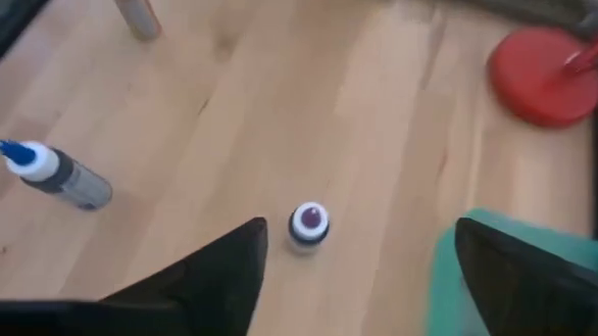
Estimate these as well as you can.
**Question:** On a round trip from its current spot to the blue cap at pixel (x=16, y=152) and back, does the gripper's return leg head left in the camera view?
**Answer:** no

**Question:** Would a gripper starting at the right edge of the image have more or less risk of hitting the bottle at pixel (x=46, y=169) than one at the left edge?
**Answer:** less

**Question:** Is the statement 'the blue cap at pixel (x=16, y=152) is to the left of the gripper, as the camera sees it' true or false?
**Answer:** true

